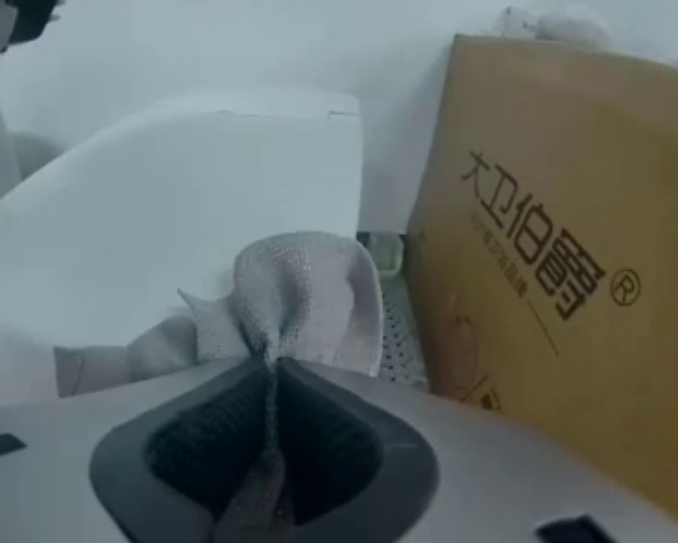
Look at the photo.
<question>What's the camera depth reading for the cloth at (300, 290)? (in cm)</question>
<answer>About 12.2 centimeters from the camera.</answer>
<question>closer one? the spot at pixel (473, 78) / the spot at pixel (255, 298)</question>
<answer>Looks like the spot at pixel (255, 298).</answer>
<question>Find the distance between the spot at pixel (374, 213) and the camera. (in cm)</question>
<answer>I'd estimate 86.2 centimeters.</answer>
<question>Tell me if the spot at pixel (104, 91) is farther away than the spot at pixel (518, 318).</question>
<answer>yep</answer>
